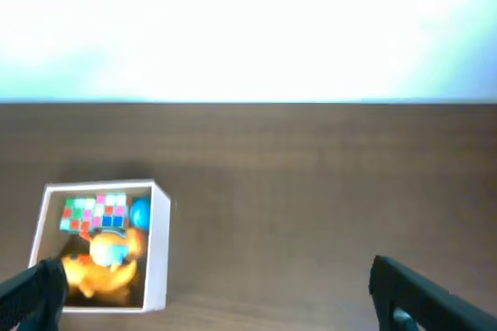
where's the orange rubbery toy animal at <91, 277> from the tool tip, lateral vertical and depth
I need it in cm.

left by 18.7 / down by 27.9 / forward by 27.3

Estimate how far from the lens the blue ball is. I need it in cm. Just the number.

50.6

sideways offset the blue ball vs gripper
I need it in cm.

left by 12.0

